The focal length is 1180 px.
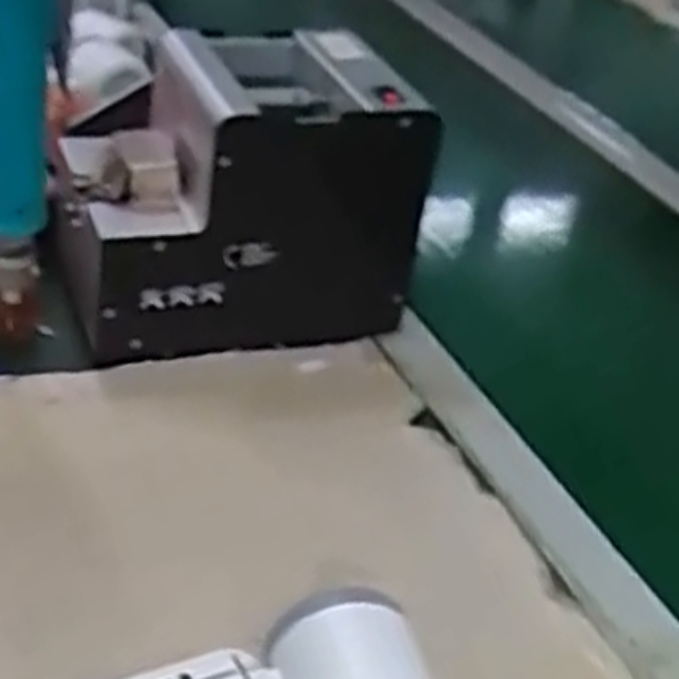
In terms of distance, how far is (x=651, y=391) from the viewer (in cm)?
136.4

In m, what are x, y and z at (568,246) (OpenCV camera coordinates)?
(0.314, -0.128, 1.654)

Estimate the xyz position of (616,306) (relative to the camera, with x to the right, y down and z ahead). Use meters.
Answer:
(0.332, -0.039, 1.449)

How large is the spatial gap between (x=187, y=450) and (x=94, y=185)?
14.9 cm

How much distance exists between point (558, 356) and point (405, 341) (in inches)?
35.29

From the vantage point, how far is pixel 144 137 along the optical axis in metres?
0.64

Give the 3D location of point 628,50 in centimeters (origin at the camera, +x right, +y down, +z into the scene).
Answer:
(34.8, -35.0, 145.8)

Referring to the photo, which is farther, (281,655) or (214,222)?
(214,222)

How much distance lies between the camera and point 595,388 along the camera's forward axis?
1433 millimetres

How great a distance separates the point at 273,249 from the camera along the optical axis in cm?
61.4

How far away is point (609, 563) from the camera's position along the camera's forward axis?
55.0 centimetres

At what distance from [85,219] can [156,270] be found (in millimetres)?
50

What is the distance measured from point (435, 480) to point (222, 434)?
0.11 metres

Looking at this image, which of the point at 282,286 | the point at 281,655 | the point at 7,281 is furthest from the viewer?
the point at 282,286

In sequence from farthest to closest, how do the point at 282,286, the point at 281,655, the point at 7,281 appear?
the point at 282,286
the point at 7,281
the point at 281,655

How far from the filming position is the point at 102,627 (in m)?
0.48

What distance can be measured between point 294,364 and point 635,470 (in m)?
0.82

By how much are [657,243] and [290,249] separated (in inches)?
34.32

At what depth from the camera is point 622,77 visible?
1.50m

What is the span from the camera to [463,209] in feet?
5.63

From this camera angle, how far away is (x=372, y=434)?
603mm
